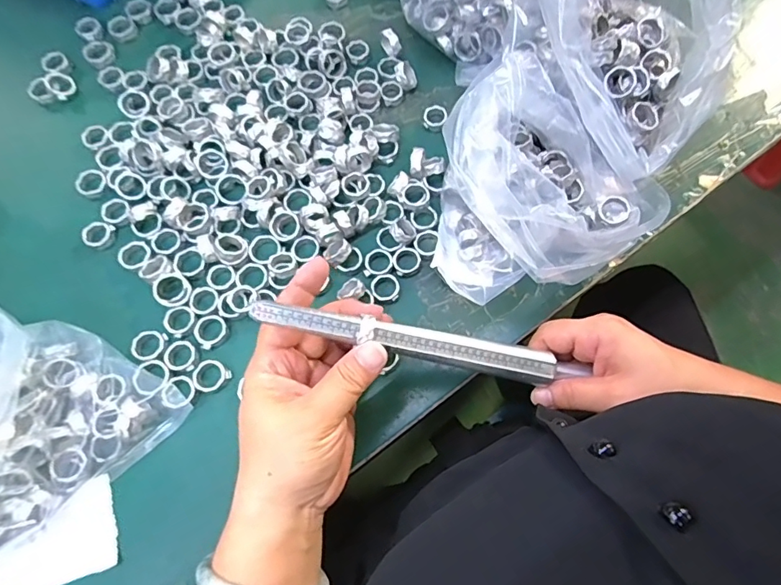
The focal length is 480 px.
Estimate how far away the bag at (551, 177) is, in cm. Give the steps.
Edge pixels: (470, 84), (628, 250)
Real span ~ 16.0 cm
Span in the image = sqrt((628 - 470)**2 + (250 - 84)**2) = 229 px
Depth = focal length * real span / span in the image = 480 * 16.0 / 229 = 33.5 cm
